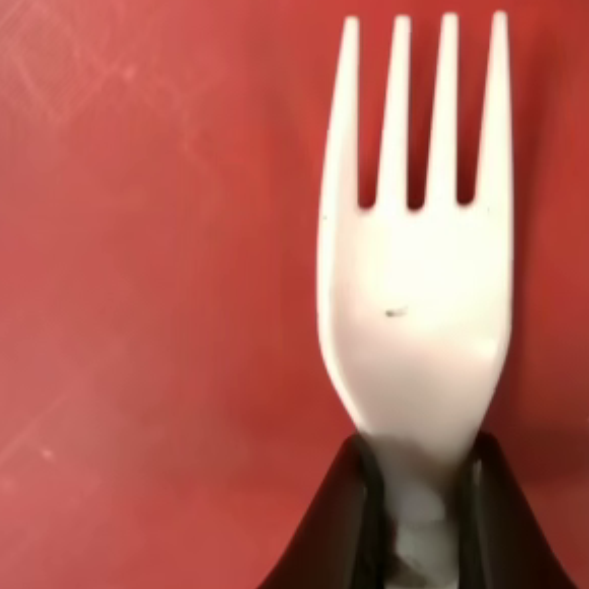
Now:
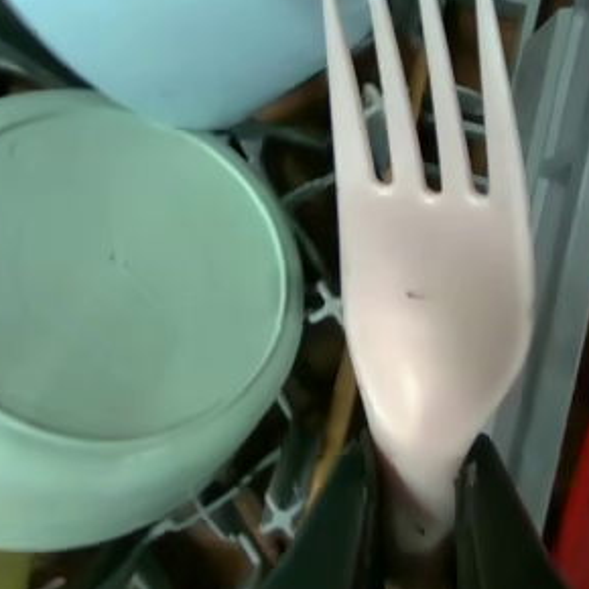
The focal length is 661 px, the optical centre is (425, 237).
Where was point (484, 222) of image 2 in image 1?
moved
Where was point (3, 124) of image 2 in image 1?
out of view
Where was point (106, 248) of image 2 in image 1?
out of view
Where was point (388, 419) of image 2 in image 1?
moved
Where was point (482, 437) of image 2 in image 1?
on the gripper
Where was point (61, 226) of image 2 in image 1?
out of view
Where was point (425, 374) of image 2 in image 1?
moved
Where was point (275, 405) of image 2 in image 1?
out of view
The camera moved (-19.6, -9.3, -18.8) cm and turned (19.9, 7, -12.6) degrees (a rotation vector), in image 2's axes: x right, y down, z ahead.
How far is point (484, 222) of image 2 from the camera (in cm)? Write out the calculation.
Match in image 1: it moved, so can't triangulate
Depth by eye ≈ 9.1 cm
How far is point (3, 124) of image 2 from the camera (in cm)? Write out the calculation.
Match in image 1: out of view, so can't triangulate
Depth by eye ≈ 14.6 cm
